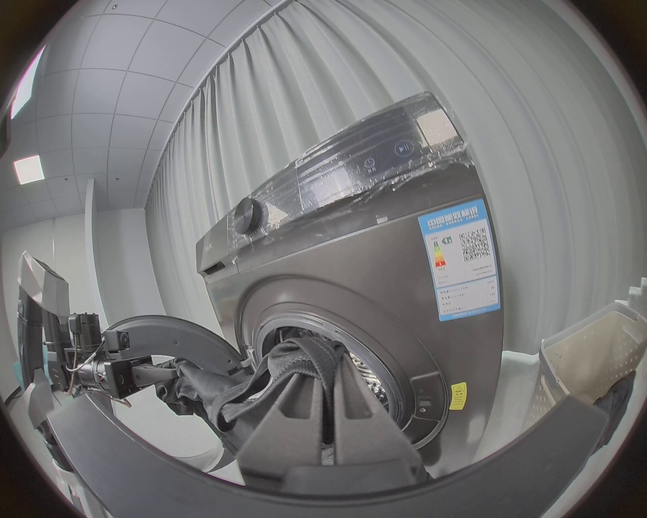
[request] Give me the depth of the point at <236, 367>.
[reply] 34.9 cm
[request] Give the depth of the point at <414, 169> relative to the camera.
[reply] 14.0 cm
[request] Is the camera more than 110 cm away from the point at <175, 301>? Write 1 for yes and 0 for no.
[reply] 1
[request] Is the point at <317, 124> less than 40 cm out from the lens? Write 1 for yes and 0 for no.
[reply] 0
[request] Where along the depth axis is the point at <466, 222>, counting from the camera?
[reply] 13.3 cm
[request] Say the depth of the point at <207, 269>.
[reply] 39.0 cm
